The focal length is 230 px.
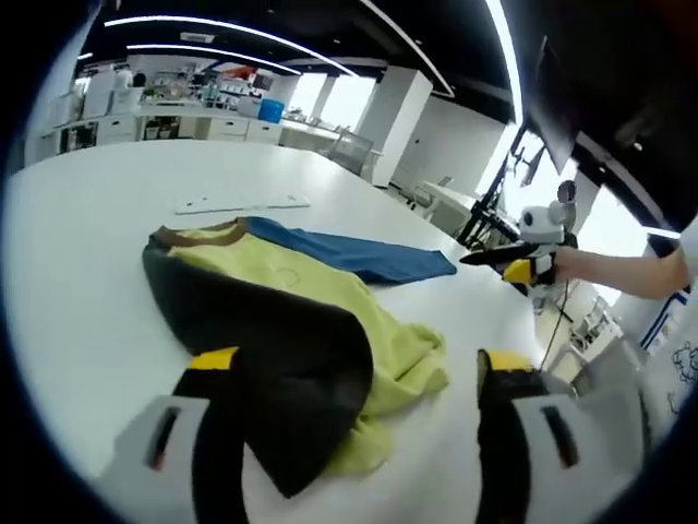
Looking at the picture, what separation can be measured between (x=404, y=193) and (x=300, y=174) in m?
4.413

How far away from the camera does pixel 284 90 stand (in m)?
5.713

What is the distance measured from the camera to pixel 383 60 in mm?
3523

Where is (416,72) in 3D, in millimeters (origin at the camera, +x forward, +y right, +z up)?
(3265, 1100, 3472)

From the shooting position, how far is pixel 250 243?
0.957 ft

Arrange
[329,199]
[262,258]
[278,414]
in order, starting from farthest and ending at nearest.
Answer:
[329,199]
[262,258]
[278,414]

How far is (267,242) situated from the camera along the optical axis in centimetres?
31.3

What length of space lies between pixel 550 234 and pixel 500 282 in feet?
1.151

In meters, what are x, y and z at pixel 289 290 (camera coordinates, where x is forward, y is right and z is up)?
(0.246, -0.077, -0.040)

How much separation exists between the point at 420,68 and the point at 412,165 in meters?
2.280

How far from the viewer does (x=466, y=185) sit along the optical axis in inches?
170.61

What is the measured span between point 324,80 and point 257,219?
6936 millimetres

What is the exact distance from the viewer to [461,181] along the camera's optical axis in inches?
171.91

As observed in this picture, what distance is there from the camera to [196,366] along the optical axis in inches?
2.91

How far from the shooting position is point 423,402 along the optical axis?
0.195m

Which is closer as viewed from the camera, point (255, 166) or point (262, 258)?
point (262, 258)

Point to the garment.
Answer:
(295, 290)

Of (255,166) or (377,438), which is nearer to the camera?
(377,438)
